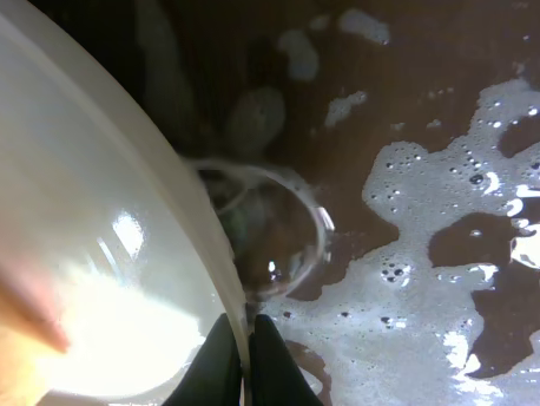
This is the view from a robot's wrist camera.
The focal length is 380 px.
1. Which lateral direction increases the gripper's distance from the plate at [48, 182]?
Right.
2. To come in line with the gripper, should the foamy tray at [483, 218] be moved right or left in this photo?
Left.
